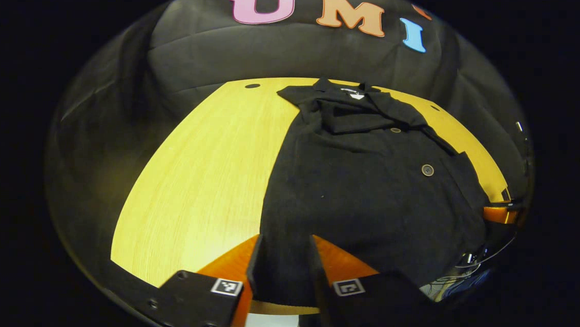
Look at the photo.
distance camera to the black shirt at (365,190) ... 16 cm
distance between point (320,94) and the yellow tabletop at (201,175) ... 34 cm
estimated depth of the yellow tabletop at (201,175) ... 18 cm
